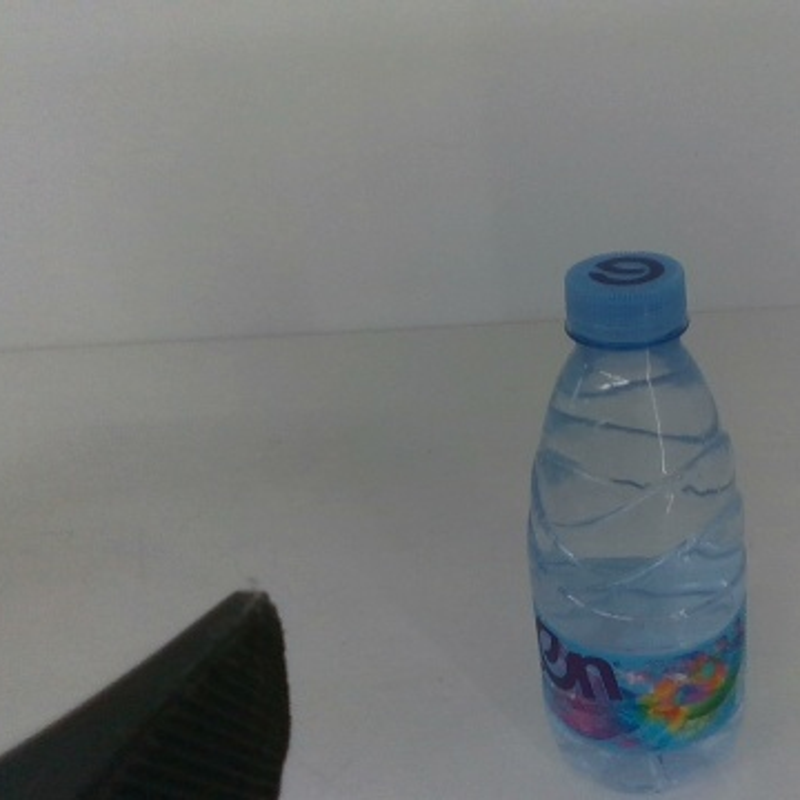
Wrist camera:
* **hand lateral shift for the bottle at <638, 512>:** 2 centimetres to the right
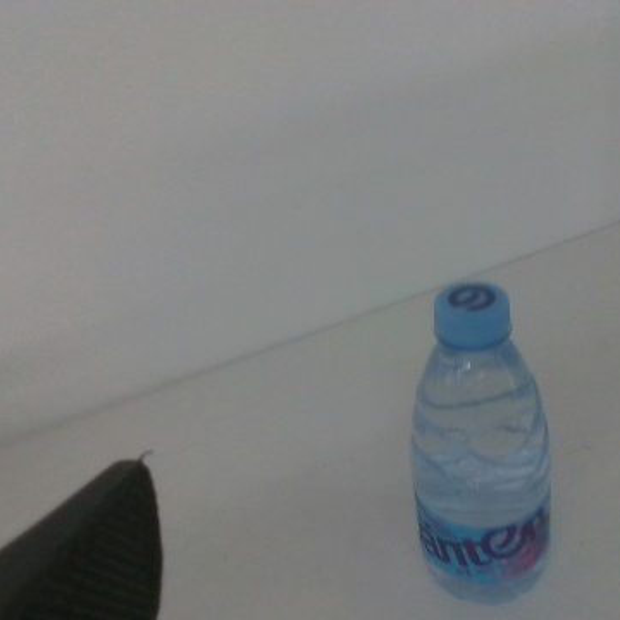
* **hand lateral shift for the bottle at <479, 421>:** 4 centimetres to the right
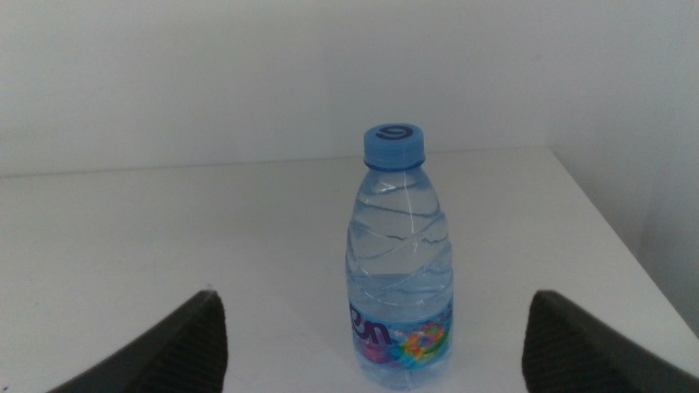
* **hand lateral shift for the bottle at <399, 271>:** 2 centimetres to the right
